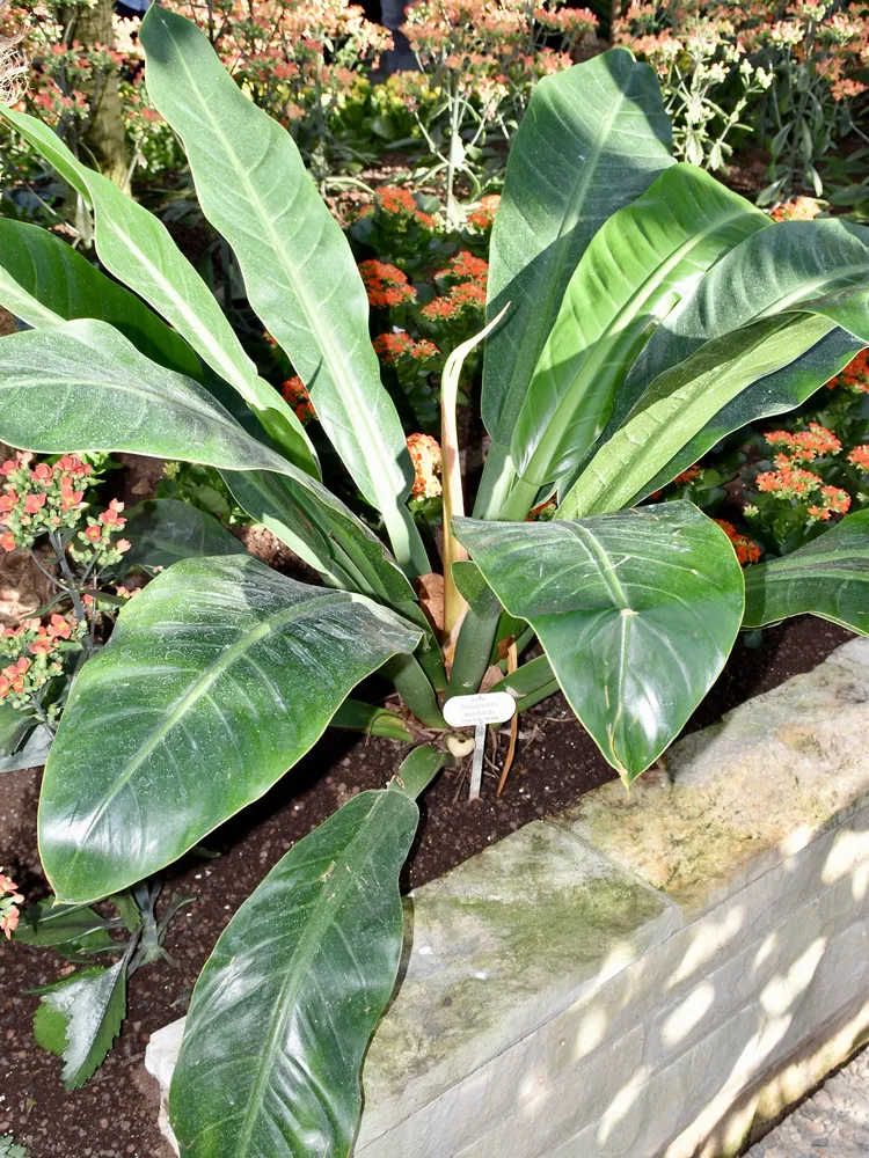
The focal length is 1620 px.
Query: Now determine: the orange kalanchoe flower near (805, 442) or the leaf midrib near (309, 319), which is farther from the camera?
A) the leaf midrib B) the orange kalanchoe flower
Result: B)
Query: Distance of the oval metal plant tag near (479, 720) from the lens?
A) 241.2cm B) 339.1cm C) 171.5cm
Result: C)
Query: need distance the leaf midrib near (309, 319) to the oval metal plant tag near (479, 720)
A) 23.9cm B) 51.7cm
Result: B)
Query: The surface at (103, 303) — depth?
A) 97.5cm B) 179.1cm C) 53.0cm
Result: B)
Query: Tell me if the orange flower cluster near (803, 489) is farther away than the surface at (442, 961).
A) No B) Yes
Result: B)
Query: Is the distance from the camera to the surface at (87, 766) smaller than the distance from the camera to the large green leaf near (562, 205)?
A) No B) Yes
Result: B)
